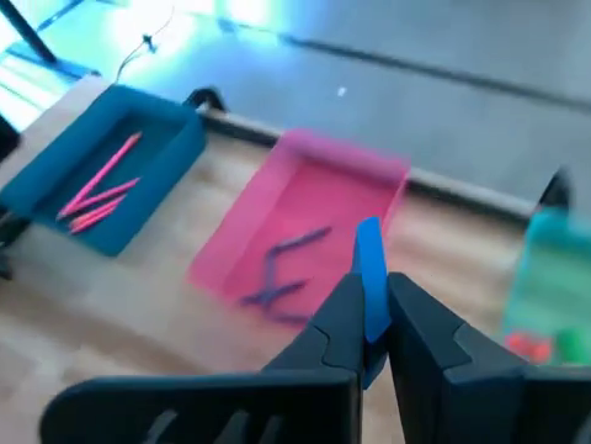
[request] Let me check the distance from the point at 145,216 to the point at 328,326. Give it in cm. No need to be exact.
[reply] The vector from the point at 145,216 to the point at 328,326 has a length of 59 centimetres.
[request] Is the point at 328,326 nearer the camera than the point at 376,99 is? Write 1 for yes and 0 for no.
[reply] 1
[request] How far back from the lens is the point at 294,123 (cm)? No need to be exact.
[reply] The point at 294,123 has a depth from the camera of 199 centimetres.
